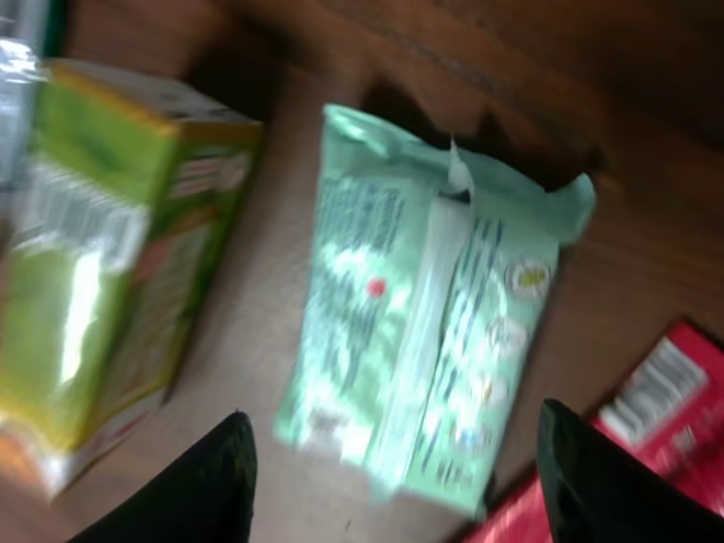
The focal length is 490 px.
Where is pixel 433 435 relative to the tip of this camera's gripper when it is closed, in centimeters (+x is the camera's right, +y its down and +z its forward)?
(1.9, 1.8, 6.1)

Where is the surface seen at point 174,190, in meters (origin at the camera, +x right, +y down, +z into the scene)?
(-0.049, -0.021, 0.131)

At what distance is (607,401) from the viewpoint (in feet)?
0.527

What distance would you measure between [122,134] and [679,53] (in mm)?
149

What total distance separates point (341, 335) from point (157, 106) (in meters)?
0.081

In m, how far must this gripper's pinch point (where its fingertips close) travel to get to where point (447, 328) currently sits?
0.055

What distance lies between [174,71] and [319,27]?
0.055 m

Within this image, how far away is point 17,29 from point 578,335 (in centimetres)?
21.8

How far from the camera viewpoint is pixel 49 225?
0.130 m

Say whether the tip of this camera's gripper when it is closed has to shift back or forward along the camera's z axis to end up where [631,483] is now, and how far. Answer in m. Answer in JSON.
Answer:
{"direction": "back", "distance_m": 0.034}

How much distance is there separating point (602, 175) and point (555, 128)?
0.020 metres

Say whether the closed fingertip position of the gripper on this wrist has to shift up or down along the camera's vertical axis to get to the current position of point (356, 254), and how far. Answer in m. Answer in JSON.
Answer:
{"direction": "up", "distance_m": 0.040}

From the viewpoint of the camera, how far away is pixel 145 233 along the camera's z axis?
0.422 ft

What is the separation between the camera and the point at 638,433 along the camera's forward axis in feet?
0.492

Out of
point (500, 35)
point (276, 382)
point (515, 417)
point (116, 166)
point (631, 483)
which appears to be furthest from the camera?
point (276, 382)

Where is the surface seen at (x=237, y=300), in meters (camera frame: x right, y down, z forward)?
(-0.047, 0.011, 0.189)

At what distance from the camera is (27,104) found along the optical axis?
0.601ft

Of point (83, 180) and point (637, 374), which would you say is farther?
point (637, 374)

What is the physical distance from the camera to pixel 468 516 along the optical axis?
186mm

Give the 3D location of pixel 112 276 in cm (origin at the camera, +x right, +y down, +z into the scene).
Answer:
(-6.5, 0.1, 13.1)

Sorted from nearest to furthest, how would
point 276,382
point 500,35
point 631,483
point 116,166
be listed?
point 631,483
point 116,166
point 500,35
point 276,382

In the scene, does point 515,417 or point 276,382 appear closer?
point 515,417

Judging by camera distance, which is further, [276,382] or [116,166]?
[276,382]

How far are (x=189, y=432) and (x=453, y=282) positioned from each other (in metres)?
0.141

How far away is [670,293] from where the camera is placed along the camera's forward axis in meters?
0.147

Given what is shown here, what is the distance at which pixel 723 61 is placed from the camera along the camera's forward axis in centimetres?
12.9

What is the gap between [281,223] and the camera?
17.6 cm
